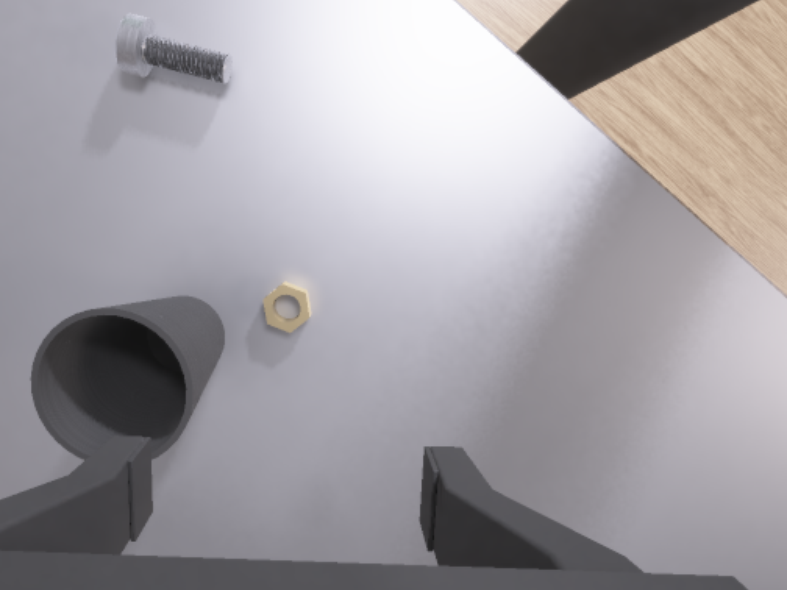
the bolt ahead of fingertips along the gripper's pointing direction (cm) = 20.3
required lateral move for the bolt = left
lateral and vertical gripper move to the nut (cm; use signs: + is right and down) = (-2.0, 0.0)
left or right from the gripper to the cup = left
